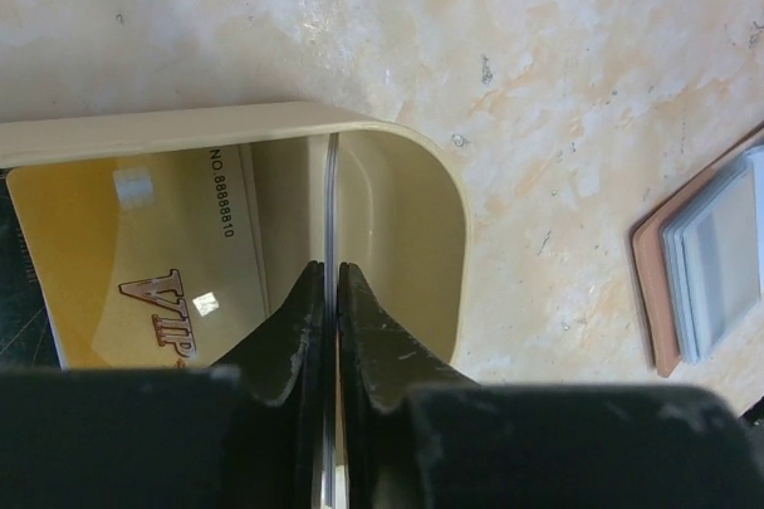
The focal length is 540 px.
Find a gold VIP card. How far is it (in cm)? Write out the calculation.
Pixel: (137, 229)
Endpoints: (38, 274), (256, 251)
Span in pixels = sqrt((256 - 38)^2 + (274 - 251)^2) = 219 px
Actual span ≈ 5.8 cm
Distance = focal length * actual span / span in pixels = 540 * 5.8 / 219 = 14.3 cm
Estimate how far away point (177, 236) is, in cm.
15.3
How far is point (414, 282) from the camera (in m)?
0.170
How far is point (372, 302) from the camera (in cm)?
11.3
